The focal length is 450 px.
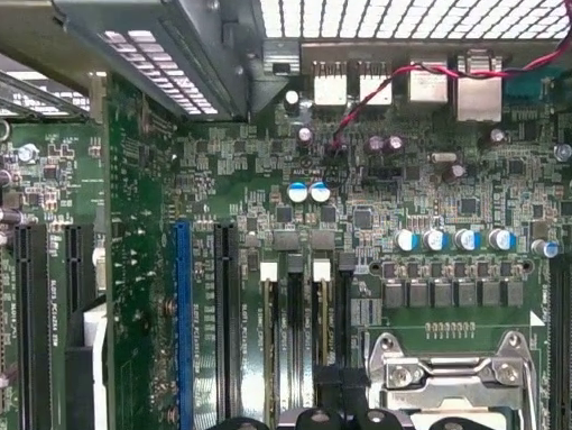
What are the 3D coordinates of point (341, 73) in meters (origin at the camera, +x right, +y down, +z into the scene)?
(0.022, -0.055, 0.173)

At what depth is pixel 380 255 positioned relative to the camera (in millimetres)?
189

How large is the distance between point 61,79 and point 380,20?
0.314 feet

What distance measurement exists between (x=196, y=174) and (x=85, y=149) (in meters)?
0.048

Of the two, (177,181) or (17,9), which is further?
(177,181)

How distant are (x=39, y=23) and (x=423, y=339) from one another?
17.3cm

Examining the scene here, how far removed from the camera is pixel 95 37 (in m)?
0.097

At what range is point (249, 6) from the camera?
12.7cm

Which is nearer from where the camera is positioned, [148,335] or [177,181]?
[148,335]

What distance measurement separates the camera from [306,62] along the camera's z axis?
167 mm

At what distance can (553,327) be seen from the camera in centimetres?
18.7

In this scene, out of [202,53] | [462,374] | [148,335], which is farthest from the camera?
[462,374]

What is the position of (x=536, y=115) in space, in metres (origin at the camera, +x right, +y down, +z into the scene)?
(0.109, -0.044, 0.187)

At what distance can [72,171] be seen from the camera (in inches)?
7.60

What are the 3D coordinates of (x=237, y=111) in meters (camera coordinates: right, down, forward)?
(-0.019, -0.041, 0.176)

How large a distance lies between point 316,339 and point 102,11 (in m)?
0.141

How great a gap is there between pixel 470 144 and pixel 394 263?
0.200 ft

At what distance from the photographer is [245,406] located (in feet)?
0.621

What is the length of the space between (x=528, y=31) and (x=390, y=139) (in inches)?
2.37

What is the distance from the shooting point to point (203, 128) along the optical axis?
191 mm

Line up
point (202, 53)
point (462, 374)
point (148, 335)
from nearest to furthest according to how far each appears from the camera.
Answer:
point (202, 53) < point (148, 335) < point (462, 374)

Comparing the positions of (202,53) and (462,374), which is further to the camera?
(462,374)

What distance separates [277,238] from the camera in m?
0.187
